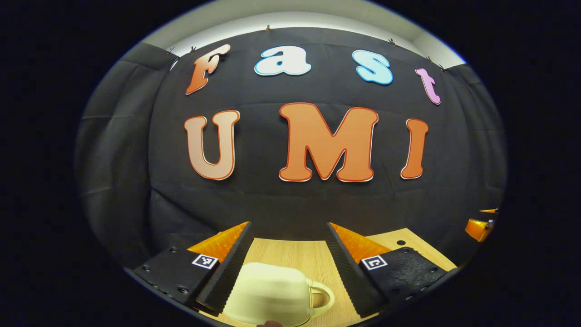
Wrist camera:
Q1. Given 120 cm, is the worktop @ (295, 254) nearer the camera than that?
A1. Yes

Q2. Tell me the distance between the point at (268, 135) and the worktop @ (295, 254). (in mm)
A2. 566 mm

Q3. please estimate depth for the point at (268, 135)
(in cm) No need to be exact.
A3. 47 cm

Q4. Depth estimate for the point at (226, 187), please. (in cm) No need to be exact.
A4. 56 cm

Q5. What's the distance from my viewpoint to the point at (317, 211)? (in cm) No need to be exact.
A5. 51 cm

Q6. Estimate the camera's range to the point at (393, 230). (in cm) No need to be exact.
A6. 53 cm

